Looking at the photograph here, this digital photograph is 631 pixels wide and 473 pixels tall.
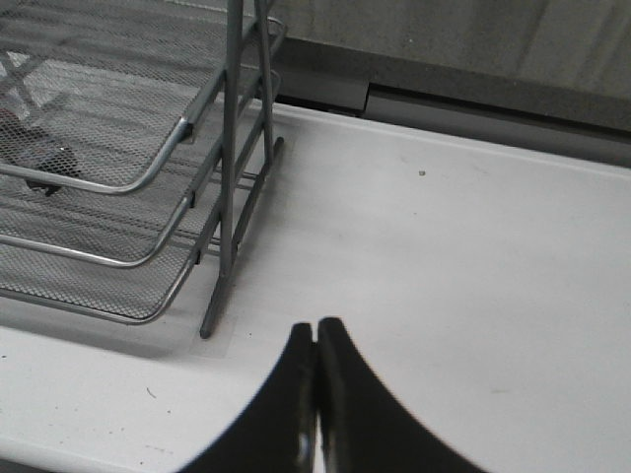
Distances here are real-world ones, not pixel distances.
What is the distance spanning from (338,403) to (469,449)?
33.2 cm

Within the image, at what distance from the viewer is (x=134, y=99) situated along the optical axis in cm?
34.1

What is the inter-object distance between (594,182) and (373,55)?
1.018ft

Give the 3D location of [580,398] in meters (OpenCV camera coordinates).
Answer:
(0.216, 0.140, 0.396)

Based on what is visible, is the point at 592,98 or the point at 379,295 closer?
the point at 379,295

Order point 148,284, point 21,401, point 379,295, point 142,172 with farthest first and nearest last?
point 379,295
point 148,284
point 21,401
point 142,172

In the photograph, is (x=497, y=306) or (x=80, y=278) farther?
(x=497, y=306)

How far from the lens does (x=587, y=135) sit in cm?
60.5

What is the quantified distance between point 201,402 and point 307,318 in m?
0.11

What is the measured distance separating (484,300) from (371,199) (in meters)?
0.16

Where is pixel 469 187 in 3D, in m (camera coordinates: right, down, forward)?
(0.184, -0.044, 0.568)

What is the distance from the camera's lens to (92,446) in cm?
33.4

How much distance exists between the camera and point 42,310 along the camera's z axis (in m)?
0.40

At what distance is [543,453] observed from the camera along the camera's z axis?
36.2 centimetres

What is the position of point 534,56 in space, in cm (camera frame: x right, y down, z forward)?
(27.5, -20.8, 60.5)

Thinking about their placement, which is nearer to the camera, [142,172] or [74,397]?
[142,172]

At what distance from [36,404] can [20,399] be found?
0.043 ft

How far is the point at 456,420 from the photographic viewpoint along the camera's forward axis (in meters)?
0.37

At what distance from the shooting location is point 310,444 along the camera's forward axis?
0.219 feet

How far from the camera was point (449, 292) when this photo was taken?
0.46m

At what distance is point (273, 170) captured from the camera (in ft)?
1.82

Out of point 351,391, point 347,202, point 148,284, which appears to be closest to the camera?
point 351,391

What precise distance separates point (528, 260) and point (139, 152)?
0.39 metres
